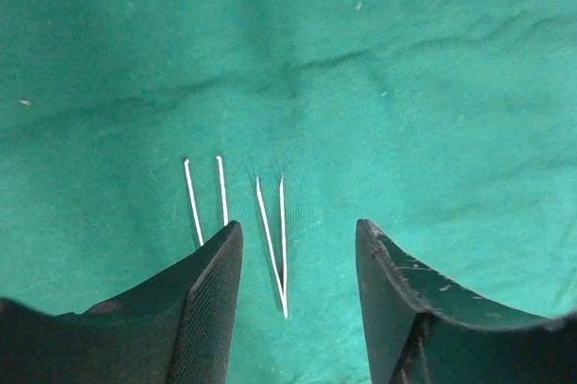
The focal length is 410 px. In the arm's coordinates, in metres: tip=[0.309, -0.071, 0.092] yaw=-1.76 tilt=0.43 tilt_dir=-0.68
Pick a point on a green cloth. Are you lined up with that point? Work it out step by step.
Green cloth: pixel (435, 79)
Where the gripper would land: (267, 145)
Offset right in the image ~ 0.092 m
Offset up in the image ~ 0.031 m
Image right, in the arm's axes = (cos(yaw), sin(yaw)) = (cos(-1.76), sin(-1.76)) = (-0.188, -0.982)
Image up, in the arm's axes = (-sin(yaw), cos(yaw)) = (0.982, -0.188)
Move = offset right * image right + offset up * image up = 0.092 * (-0.188, -0.982) + 0.031 * (0.982, -0.188) = (0.013, -0.096) m
Goal = tip + move = (0.309, -0.071) + (0.013, -0.096) = (0.322, -0.167) m
Distance to move = sqrt(0.013**2 + (-0.096)**2) = 0.097 m
Lined up (within 0.02 m)? 0.097 >= 0.02, so no
